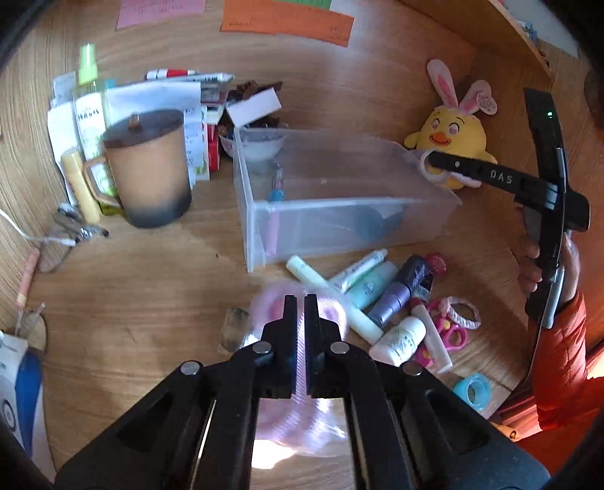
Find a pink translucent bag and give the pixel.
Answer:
(298, 396)

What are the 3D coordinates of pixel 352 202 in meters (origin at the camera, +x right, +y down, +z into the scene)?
(0.041, -0.034, 0.183)

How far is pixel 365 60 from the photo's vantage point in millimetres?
305

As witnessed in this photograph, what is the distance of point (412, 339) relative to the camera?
0.157 metres

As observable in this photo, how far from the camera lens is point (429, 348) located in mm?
165

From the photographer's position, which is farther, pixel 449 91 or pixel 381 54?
pixel 449 91

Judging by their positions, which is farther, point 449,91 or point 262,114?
point 449,91

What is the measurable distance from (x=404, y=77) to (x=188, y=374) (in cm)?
52.2

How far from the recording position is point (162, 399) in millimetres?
50

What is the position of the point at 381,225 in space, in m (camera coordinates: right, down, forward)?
(0.080, -0.019, 0.227)

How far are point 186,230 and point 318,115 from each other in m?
0.304

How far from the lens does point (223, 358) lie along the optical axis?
0.502 feet

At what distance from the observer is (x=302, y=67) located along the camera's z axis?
30.1 centimetres

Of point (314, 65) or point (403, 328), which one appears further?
point (314, 65)

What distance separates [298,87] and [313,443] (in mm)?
447

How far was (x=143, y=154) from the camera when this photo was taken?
0.156 metres

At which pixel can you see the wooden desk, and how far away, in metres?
(151, 302), 0.169 metres

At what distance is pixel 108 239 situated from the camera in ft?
0.654

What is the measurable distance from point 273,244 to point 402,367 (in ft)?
0.490
